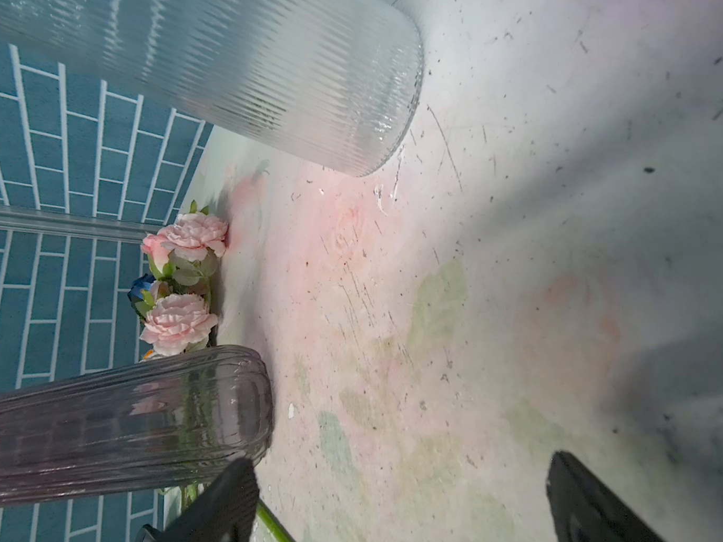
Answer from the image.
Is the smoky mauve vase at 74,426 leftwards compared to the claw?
yes
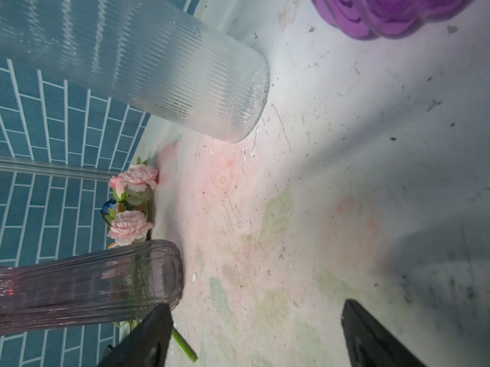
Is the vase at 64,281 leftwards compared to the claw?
yes
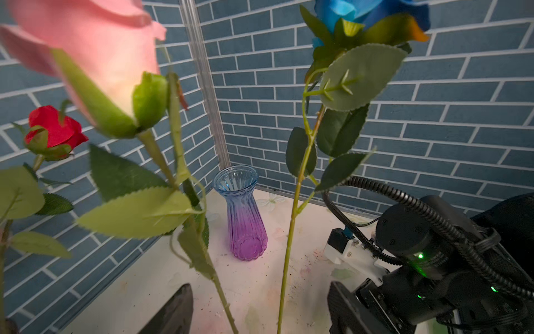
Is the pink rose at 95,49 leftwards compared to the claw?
yes
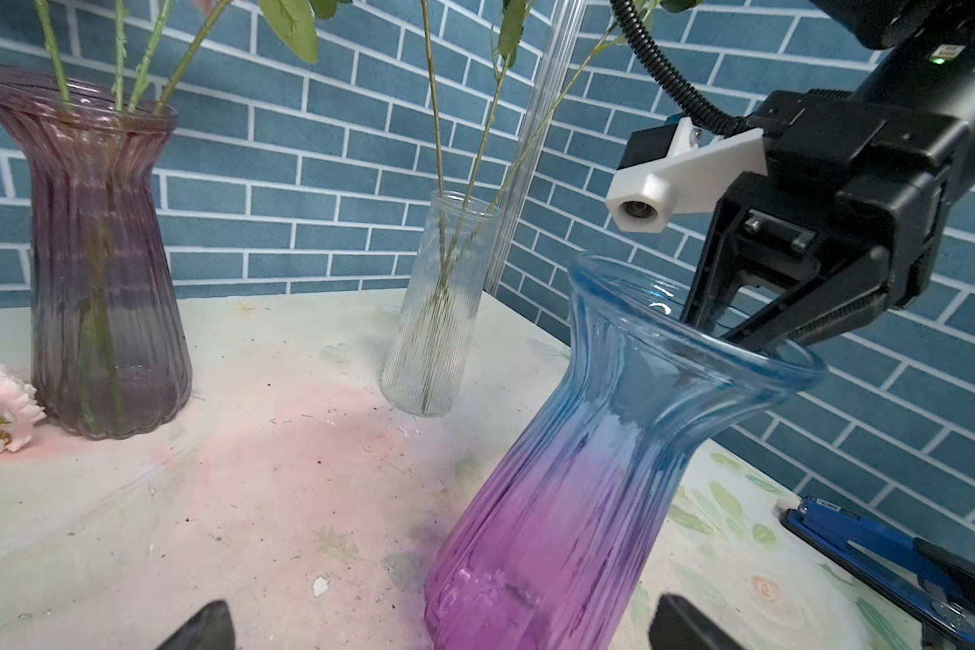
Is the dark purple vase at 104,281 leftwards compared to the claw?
yes
